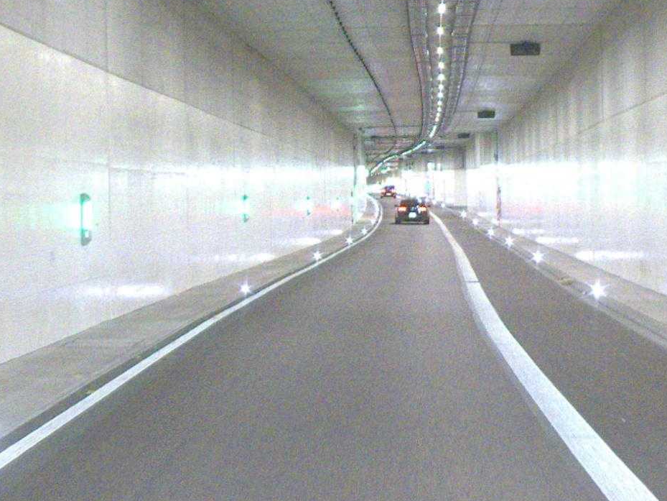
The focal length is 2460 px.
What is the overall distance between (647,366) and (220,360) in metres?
4.24

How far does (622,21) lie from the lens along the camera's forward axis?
162 ft

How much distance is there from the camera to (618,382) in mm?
19874

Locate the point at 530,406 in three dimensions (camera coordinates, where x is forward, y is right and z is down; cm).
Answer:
(1783, 143, 112)

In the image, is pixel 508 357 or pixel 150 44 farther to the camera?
pixel 150 44

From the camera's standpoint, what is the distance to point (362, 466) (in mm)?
14057

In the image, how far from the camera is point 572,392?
19063 mm

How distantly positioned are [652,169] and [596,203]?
1860 cm

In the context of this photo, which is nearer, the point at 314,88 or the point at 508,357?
the point at 508,357

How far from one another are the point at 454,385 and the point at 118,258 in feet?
30.8

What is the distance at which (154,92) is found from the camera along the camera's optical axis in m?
33.0

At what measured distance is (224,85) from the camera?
141 ft

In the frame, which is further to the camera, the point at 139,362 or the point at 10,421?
the point at 139,362

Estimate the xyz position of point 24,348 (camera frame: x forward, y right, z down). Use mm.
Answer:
(21707, -2716, 857)

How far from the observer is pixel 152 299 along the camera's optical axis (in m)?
32.1

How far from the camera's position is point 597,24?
171 ft

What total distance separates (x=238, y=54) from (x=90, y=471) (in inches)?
1294

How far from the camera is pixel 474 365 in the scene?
2214 cm

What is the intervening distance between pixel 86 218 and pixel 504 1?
2028 cm

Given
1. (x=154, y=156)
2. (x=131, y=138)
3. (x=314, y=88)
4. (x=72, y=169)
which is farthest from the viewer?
(x=314, y=88)

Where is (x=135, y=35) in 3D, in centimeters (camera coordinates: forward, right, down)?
(3118, -251, -269)

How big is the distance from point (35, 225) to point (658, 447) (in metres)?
9.16

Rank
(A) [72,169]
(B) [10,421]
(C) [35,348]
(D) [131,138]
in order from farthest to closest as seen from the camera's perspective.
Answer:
1. (D) [131,138]
2. (A) [72,169]
3. (C) [35,348]
4. (B) [10,421]
